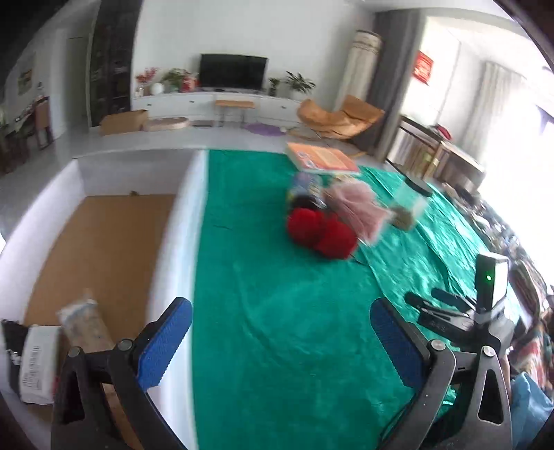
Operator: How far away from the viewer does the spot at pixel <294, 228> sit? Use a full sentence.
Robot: Seen from the camera, the spot at pixel <294, 228> lies at a depth of 12.7 inches.
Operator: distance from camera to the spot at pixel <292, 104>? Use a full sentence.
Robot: The camera is separated from the spot at pixel <292, 104> by 94.6 inches.
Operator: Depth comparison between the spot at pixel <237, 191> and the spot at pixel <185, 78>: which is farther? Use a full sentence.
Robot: Ranking the spot at pixel <237, 191> and the spot at pixel <185, 78> by depth, the farther comes out as the spot at pixel <185, 78>.
